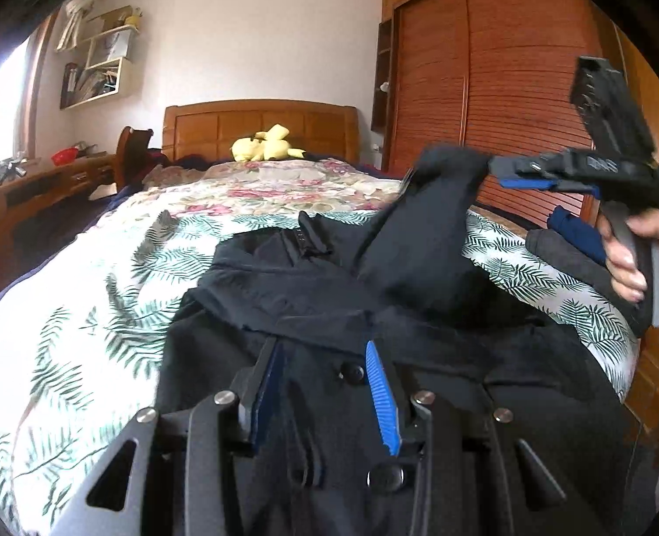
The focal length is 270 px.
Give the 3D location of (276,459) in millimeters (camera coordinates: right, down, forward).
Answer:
(-32, 116, 132)

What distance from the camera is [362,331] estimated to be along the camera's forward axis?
0.272m

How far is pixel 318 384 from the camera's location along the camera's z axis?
196mm

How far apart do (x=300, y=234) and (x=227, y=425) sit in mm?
474

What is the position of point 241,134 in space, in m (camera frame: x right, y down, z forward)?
(-0.608, -0.930, 1.634)

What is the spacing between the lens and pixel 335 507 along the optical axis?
0.109m

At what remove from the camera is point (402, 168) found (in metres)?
1.601

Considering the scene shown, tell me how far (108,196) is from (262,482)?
1.613 m

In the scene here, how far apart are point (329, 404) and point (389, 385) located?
114 millimetres

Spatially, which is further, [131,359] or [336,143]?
[336,143]

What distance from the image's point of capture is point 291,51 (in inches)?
60.29

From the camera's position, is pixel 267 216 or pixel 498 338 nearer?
pixel 498 338

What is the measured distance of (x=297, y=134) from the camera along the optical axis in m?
1.760

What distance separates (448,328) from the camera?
10.29 inches

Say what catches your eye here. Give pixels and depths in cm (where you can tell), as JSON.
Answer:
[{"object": "black sleeve", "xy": [421, 231]}, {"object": "leaf-patterned bedspread", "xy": [88, 336]}, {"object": "large black button-front garment", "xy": [311, 292], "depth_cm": 34.7}, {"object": "large black buttoned jacket", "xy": [373, 301], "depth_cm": 33.7}]

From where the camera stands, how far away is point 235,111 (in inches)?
62.17

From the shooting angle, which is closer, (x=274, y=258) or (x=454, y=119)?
(x=274, y=258)

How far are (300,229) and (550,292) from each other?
20.58 inches
